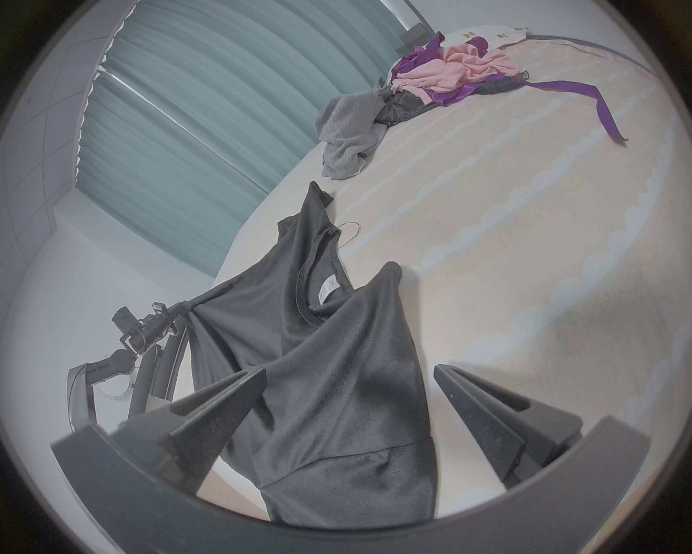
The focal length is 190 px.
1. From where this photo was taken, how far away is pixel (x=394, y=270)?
About 14.2 centimeters
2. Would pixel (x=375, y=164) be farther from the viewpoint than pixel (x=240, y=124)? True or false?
False
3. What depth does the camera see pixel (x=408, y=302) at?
About 13.4 centimeters
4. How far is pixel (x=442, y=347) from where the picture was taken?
About 10.2 centimeters
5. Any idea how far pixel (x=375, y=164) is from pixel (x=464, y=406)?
About 33.6 centimeters
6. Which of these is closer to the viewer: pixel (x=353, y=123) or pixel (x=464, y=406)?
Pixel (x=464, y=406)
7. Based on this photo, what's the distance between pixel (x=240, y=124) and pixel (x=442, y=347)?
About 176.5 centimeters
